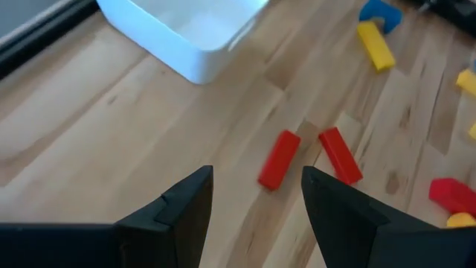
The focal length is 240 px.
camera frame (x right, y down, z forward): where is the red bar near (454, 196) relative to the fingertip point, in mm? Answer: (269, 59, 201)
